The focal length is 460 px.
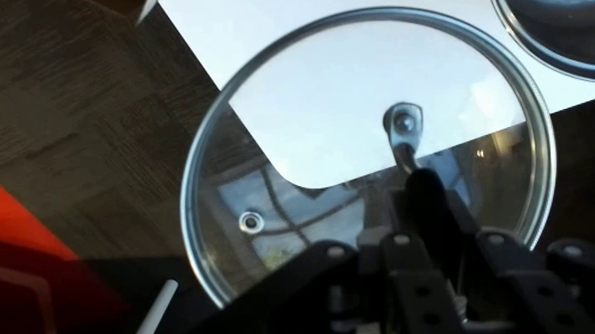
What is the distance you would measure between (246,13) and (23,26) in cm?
92.8

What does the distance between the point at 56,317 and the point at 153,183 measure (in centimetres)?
74.9

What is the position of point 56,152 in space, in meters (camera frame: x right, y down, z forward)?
(-0.626, -0.038, 1.266)

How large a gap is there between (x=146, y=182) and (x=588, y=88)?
1129 mm

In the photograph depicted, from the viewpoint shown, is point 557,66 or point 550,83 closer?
point 557,66

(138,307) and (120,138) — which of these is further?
(138,307)

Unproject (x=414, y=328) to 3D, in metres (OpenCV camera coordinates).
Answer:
(0.022, 0.030, 0.084)

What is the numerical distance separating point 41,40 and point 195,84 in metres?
0.347

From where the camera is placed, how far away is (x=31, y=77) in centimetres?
114.7

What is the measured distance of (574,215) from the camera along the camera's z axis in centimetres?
119.9

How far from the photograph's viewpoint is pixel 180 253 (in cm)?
143.3

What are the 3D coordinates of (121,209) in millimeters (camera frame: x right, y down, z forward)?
(-493, 120, 1352)

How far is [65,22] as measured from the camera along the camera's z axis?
105.9 cm

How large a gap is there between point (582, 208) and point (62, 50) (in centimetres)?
135.4

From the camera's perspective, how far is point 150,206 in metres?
1.334

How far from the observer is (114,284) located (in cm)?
154.0

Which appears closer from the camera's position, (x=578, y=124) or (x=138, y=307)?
(x=578, y=124)

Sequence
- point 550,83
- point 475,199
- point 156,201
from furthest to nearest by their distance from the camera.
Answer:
point 156,201
point 550,83
point 475,199

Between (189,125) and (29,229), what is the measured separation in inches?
26.02

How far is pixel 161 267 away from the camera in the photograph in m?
1.473

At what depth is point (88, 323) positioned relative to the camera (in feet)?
5.454

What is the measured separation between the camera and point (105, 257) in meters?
1.476

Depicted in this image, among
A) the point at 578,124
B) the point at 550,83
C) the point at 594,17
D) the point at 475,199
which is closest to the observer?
the point at 475,199
